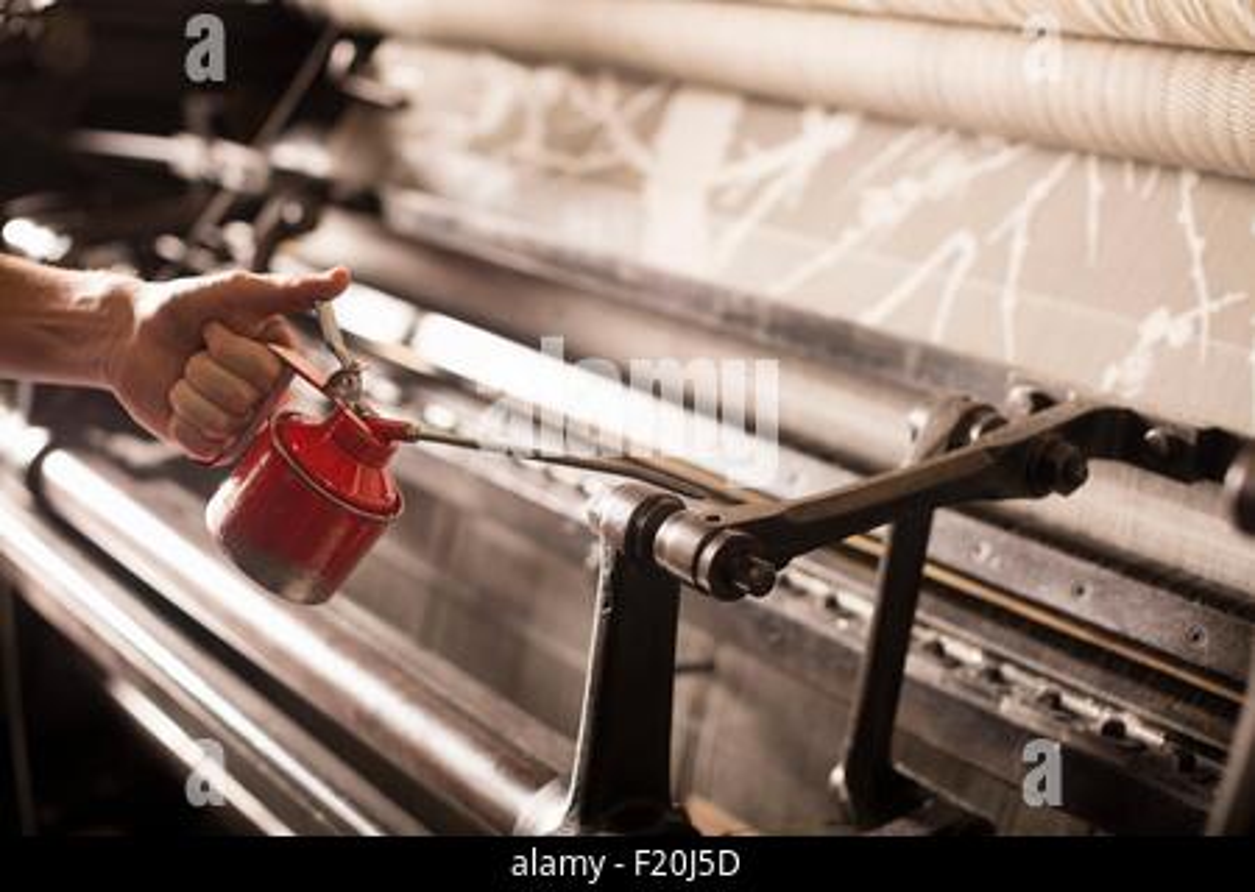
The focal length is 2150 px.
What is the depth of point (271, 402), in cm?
98.4
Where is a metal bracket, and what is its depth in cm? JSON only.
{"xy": [893, 639], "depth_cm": 100.8}
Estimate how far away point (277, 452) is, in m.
0.954
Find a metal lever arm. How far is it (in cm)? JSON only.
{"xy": [932, 486], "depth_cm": 94.1}
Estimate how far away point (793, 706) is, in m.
1.201
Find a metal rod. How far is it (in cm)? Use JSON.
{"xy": [564, 461], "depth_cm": 90.9}
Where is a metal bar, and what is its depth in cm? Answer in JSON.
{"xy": [333, 662], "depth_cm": 108.0}
